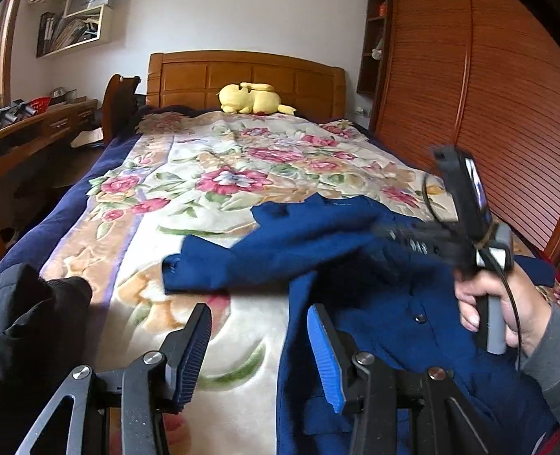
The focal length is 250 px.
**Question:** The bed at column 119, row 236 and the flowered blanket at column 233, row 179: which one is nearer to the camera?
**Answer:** bed

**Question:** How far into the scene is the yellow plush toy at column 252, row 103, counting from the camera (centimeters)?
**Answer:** 132.5

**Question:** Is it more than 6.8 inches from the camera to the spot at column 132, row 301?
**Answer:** Yes

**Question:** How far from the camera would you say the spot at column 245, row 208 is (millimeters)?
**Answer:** 508

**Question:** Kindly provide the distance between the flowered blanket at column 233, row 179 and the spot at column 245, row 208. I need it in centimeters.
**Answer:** 15.3

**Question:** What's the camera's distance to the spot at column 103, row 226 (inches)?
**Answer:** 15.6

